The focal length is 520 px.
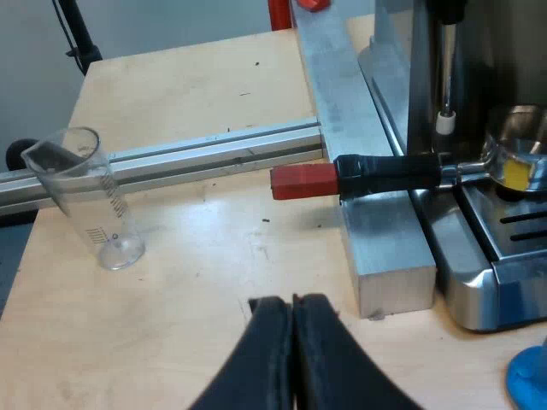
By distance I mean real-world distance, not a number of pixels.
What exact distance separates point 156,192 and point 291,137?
14.0 centimetres

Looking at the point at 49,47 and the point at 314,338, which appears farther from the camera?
the point at 49,47

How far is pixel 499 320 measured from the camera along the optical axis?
1.100 feet

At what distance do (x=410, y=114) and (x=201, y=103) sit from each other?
0.292 meters

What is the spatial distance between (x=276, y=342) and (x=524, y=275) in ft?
0.881

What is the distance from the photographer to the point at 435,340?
0.351 meters

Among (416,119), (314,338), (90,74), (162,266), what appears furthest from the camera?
(90,74)

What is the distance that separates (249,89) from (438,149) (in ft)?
0.912

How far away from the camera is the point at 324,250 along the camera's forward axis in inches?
16.53

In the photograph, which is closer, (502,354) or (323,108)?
(502,354)

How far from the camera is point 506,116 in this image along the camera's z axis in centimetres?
38.0

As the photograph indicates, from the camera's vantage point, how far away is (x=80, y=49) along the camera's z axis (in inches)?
34.36

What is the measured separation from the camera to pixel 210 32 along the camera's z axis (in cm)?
118.7

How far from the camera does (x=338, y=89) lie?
488 millimetres

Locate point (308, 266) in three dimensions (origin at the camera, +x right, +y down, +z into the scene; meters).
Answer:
(0.022, 0.039, 0.411)

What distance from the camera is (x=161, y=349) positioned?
37.8 centimetres

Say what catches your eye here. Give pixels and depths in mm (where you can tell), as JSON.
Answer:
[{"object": "blue tamper", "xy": [530, 376], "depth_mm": 305}, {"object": "metal holder", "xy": [517, 158], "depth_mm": 327}, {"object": "metal block", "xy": [385, 247], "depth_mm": 349}, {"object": "aluminium rail", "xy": [171, 158], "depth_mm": 491}, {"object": "clear measuring glass", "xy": [85, 196]}]

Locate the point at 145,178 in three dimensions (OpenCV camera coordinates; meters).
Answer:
(-0.130, -0.038, 0.502)
